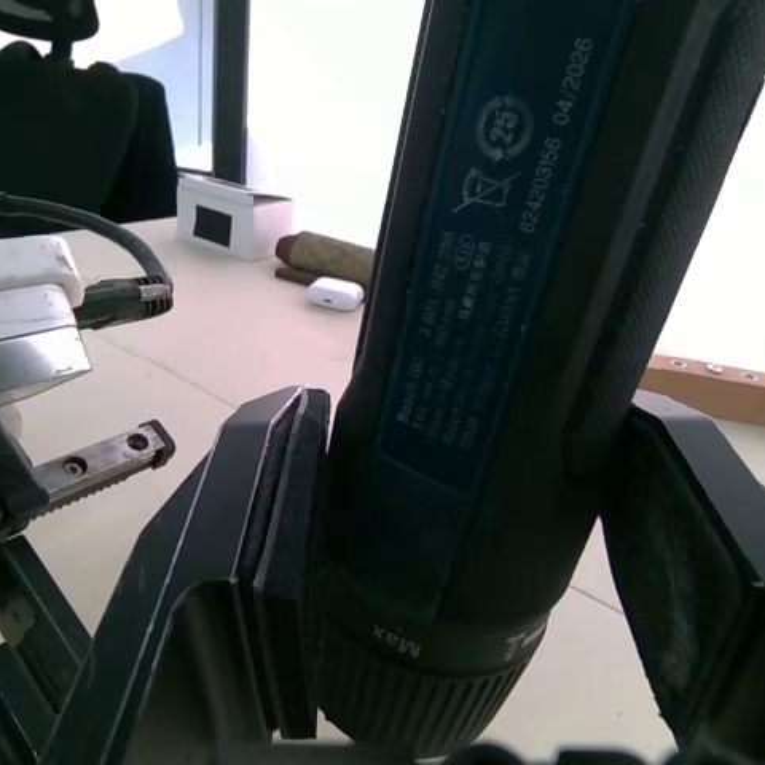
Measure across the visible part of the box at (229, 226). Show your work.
Actual size ≈ 7.6 cm
Opposite edges: (223, 250), (240, 187)
Size in pixels = √((240 − 223)² + (250 − 187)²) = 65 px
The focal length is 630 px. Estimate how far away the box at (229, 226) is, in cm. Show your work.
Depth = focal length × actual size ÷ size in pixels = 630 × 7.6 ÷ 65 = 73.7 cm
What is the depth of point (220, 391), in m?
0.41
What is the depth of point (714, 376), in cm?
48.5
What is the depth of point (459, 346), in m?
0.07
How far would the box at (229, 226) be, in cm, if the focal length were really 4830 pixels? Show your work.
Depth = focal length × actual size ÷ size in pixels = 4830 × 7.6 ÷ 65 = 564.7 cm
